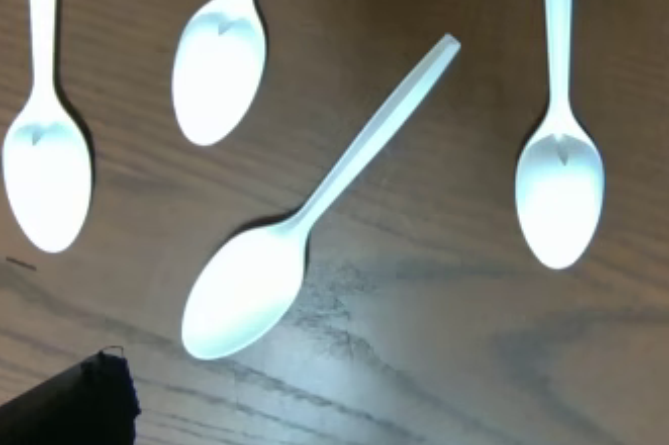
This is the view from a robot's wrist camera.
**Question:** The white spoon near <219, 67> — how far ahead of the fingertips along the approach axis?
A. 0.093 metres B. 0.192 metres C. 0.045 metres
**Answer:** B

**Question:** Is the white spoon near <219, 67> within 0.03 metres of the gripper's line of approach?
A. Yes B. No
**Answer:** B

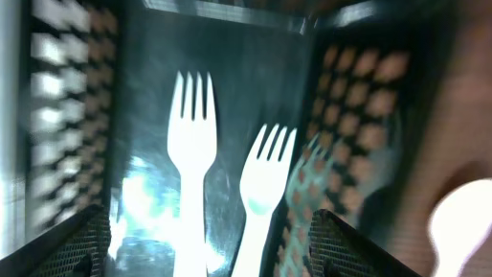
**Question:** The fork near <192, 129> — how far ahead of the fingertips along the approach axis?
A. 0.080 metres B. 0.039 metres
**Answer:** A

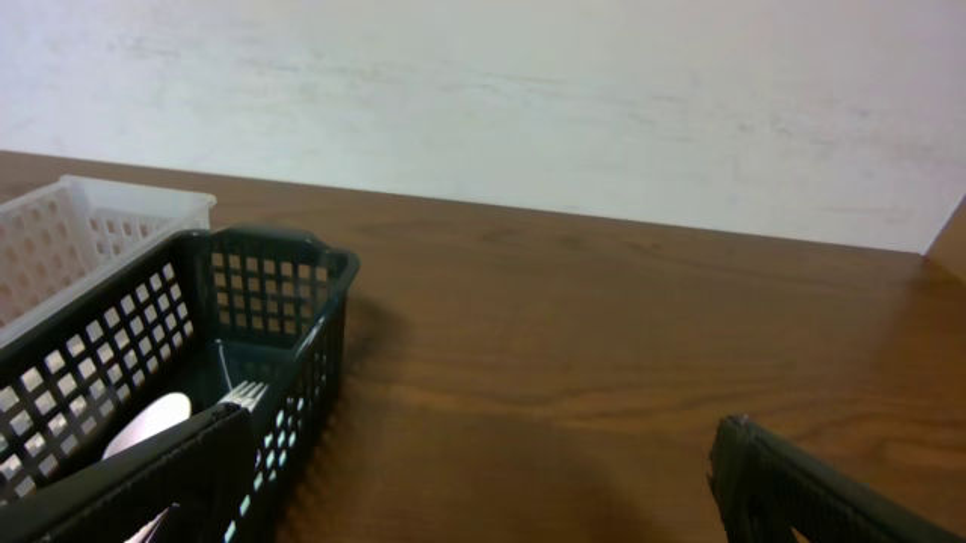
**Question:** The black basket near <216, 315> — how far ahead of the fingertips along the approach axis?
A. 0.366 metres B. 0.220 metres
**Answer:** B

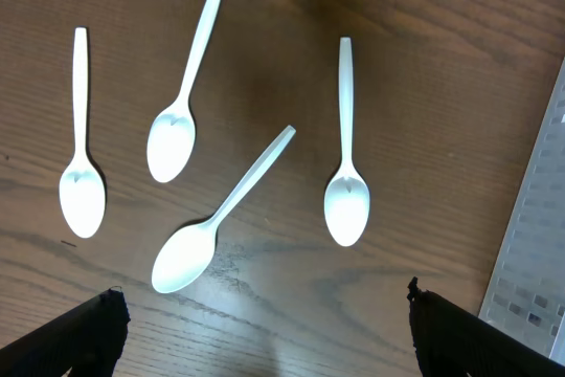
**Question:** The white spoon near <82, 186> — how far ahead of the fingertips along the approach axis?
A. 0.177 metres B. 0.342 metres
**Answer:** A

